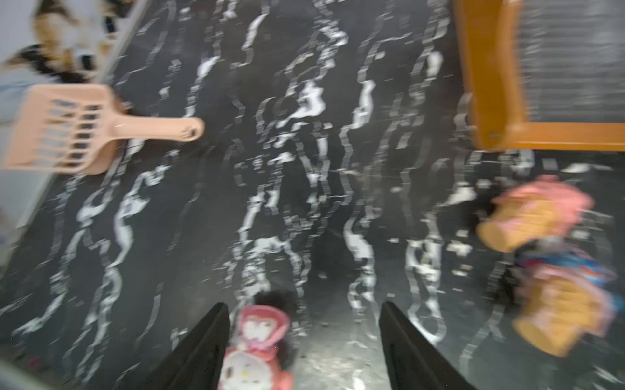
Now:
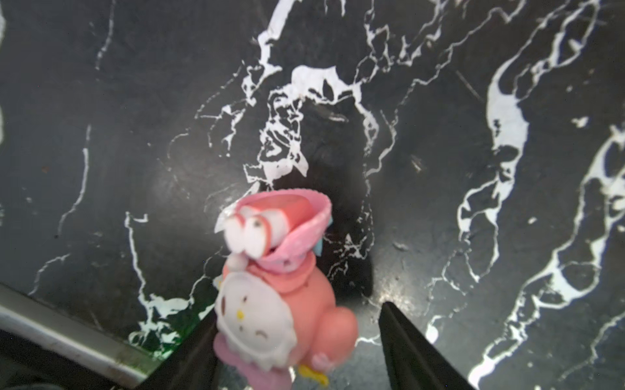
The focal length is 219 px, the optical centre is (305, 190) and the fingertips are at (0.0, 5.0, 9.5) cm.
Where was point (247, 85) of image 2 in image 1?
[235, 251]
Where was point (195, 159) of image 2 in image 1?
[212, 291]
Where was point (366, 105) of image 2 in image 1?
[293, 250]
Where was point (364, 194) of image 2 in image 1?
[297, 296]
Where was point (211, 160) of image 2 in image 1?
[220, 290]
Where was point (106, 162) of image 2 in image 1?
[168, 301]
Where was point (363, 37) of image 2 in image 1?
[286, 221]
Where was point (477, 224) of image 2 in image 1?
[364, 302]
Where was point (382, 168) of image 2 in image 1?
[307, 280]
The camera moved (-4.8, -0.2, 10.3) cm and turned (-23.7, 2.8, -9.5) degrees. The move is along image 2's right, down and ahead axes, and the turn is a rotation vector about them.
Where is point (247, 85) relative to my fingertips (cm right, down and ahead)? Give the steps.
Match in image 1: (235, 251)
Lens distortion: small, but non-square pixels can throw off triangulation
Depth by eye ≈ 8.9 cm
Right of the camera ≈ -2.4 cm
Down from the camera ≈ -4.0 cm
From the fingertips = (right, down, depth) − fingertips = (-2.4, -4.0, 8.9) − (0.0, 5.0, 9.5) = (-2.4, -9.0, -0.6) cm
Between the fingers? no
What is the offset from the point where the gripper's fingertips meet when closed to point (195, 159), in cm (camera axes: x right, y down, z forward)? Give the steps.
Match in image 1: (212, 291)
Lens distortion: small, but non-square pixels can throw off triangulation
Depth by eye ≈ 9.5 cm
Right of the camera = (x − centre x) × depth / focal length = (195 − 305) × 9.5 / 219 = -4.8 cm
Down from the camera = (y − centre y) × depth / focal length = (159 − 190) × 9.5 / 219 = -1.3 cm
From the fingertips = (right, down, depth) − fingertips = (-4.8, -1.3, 9.5) − (0.0, 5.0, 9.5) = (-4.8, -6.3, 0.0) cm
Between the fingers? no
